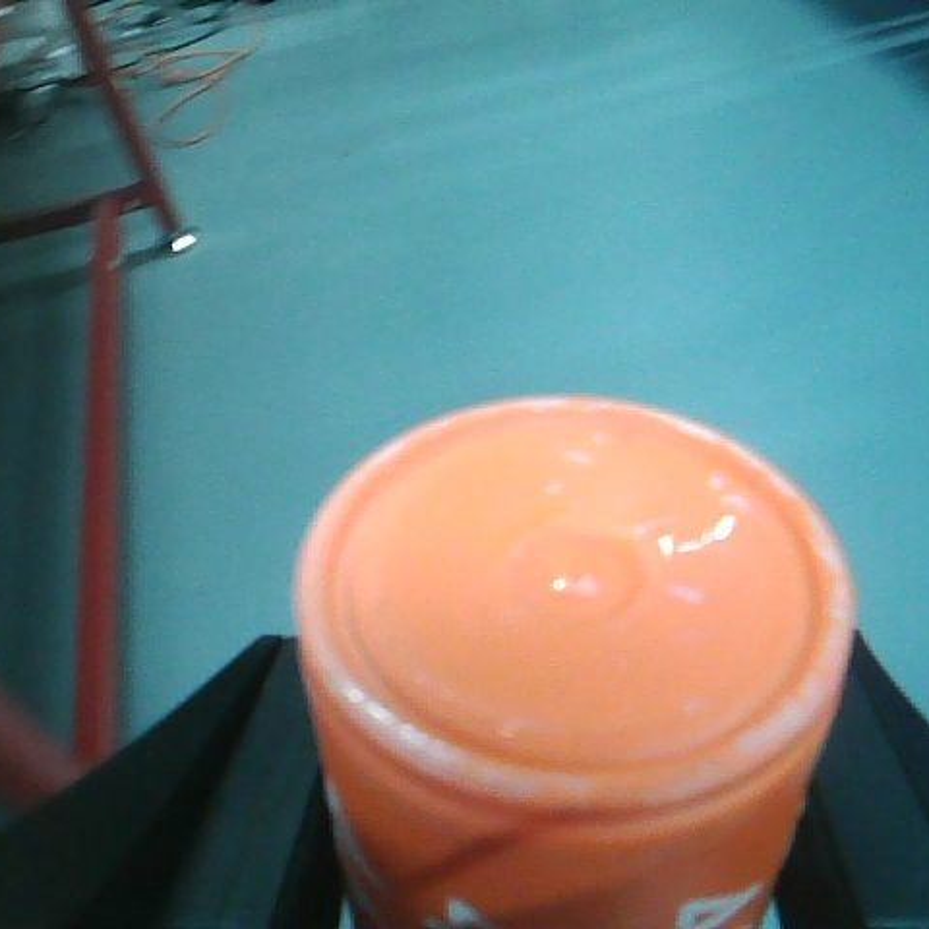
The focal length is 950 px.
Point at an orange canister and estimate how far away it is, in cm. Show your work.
Position in the image: (575, 581)
Edges: (302, 662), (846, 662)
Apparent span = 846 - 302 = 544 px
Real span ≈ 5.4 cm
Distance = focal length · real span / apparent span = 950 · 5.4 / 544 = 9.4 cm
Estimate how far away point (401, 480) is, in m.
0.11
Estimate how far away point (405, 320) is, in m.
1.69
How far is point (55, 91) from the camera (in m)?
2.30
